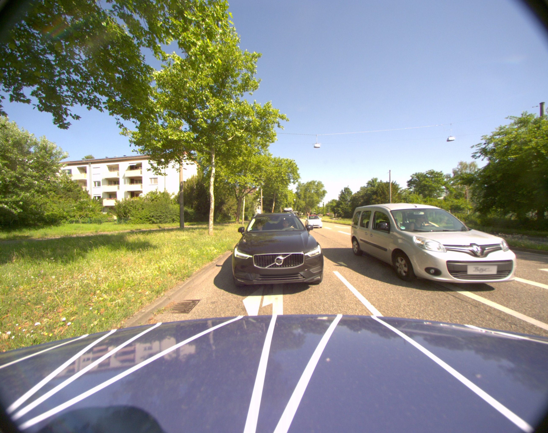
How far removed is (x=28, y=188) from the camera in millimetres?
14994

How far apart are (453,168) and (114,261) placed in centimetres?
7187

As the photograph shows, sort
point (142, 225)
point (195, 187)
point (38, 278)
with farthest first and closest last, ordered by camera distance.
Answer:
point (195, 187) > point (142, 225) > point (38, 278)

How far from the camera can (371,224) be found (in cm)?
567

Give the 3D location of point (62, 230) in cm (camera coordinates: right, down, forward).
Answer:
(-1864, 106, 1687)

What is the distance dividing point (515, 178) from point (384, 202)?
30.3 m

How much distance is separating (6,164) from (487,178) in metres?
36.3

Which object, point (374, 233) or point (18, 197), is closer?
point (374, 233)

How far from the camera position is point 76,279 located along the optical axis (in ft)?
15.5

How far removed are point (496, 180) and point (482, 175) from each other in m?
1.38

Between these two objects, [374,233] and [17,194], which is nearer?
[374,233]

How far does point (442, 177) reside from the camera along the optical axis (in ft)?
165

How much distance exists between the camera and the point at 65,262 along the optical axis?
6148 millimetres

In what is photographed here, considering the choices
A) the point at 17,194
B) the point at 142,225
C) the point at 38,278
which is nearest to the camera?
the point at 38,278

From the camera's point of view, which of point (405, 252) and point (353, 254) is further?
point (353, 254)

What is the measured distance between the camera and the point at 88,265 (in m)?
5.79

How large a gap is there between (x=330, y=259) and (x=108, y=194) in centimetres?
4857

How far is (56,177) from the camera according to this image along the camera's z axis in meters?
15.6

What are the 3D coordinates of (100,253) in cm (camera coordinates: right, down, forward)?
(-716, 141, 787)

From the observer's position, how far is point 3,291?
12.7 ft

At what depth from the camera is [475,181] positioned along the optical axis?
1622 cm

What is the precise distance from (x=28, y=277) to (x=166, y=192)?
1193 inches

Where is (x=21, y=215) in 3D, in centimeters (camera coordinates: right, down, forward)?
(-2104, -22, 1600)
